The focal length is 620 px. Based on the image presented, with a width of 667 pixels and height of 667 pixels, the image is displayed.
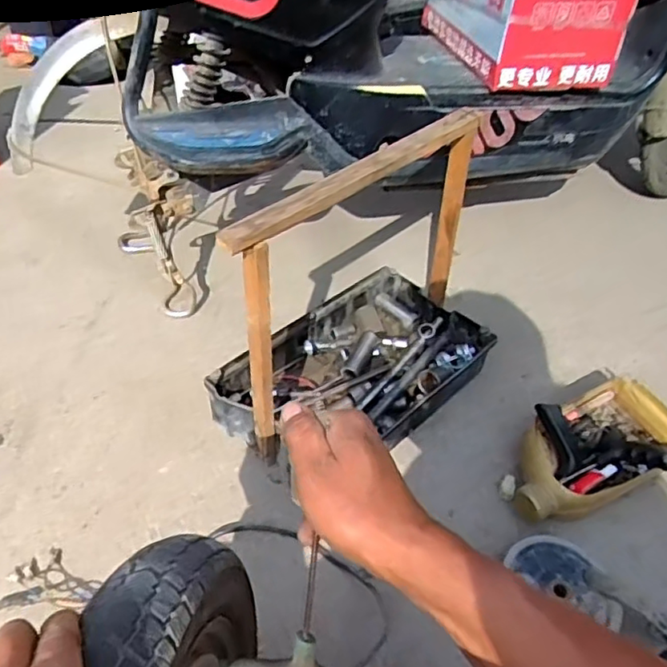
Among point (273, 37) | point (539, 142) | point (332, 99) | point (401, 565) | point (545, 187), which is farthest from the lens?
point (545, 187)

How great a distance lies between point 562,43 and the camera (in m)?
0.81

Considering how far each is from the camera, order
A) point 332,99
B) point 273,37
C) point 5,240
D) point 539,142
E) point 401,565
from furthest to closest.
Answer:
point 5,240 → point 539,142 → point 332,99 → point 273,37 → point 401,565

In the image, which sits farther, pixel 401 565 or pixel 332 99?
pixel 332 99

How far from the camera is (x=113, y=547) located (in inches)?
27.40

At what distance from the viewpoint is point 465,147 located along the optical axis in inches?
28.91

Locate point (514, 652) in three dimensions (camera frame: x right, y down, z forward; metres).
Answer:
(0.094, 0.166, 0.330)

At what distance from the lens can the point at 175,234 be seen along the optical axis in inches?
42.28

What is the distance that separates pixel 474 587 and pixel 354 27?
66.2cm

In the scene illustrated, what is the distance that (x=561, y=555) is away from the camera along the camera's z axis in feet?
2.29

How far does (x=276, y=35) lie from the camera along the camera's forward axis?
2.324ft

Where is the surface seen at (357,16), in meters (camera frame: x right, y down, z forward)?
(0.029, -0.387, 0.740)

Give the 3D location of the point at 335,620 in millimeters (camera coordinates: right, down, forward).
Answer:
(1, 303, 661)

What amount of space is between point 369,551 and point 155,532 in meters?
0.44

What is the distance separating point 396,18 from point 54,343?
1068mm

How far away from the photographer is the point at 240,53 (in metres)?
0.73

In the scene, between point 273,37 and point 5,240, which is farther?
point 5,240

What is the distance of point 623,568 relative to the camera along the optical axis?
2.339 feet

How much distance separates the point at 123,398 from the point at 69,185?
1.768 feet

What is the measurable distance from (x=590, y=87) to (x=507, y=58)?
5.49 inches

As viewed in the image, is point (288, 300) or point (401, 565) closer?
point (401, 565)

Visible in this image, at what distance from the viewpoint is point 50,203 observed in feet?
3.64

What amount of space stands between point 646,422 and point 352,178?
50.3cm
